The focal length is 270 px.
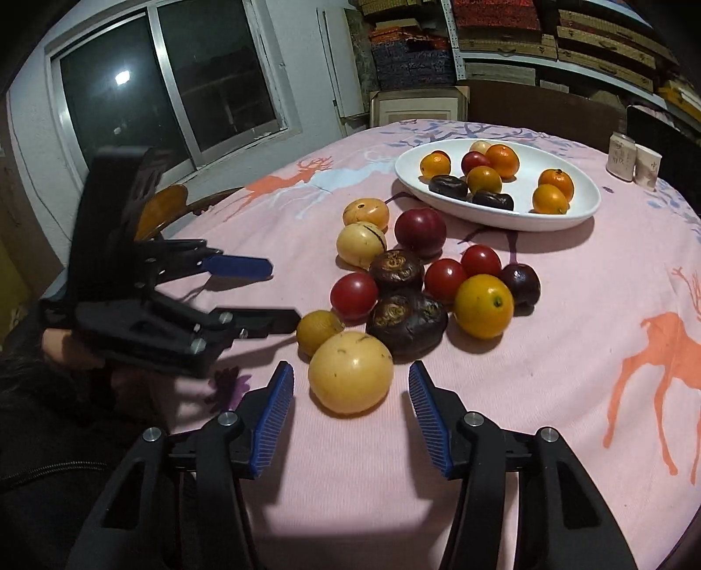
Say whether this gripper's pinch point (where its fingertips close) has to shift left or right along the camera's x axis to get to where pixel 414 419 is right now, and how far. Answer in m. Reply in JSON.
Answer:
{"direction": "right", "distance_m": 0.029}

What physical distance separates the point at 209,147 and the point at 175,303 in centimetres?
136.3

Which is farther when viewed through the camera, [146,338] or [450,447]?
[146,338]

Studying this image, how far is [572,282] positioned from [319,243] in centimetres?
23.0

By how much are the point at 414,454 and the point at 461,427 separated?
0.154 feet

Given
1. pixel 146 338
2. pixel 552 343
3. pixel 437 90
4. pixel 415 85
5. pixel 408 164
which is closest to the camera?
pixel 146 338

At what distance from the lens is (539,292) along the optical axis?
145 mm

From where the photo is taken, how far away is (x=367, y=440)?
0.117m

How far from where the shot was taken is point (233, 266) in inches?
8.08

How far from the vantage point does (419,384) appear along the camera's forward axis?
0.102 metres

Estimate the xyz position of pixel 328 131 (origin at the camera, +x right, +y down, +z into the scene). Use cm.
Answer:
(-14.5, -100.9, 140.4)

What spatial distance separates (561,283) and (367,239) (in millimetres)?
158

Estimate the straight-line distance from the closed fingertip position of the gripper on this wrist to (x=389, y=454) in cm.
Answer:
4.4

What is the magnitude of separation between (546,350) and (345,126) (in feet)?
5.717

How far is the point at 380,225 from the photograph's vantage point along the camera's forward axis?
237 mm

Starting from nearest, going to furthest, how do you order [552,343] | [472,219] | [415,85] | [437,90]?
[552,343] < [472,219] < [437,90] < [415,85]

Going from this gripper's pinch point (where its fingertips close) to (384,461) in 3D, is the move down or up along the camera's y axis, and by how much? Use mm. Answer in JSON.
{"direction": "down", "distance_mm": 38}

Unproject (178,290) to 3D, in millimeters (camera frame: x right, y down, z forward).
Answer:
(-184, -8, 243)

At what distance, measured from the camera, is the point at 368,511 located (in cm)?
9.0

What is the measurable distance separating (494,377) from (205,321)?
6.06 inches

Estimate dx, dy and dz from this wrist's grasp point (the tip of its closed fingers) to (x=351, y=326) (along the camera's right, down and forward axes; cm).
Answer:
(-0.2, -1.8, 4.5)

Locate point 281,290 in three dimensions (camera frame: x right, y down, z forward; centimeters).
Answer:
(-5.9, -0.7, 21.7)

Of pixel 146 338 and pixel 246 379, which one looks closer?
pixel 146 338

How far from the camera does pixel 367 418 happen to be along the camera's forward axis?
0.126m

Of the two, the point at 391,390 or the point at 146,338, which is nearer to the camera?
the point at 146,338

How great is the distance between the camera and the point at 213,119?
3.302 feet

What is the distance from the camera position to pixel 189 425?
0.429 feet
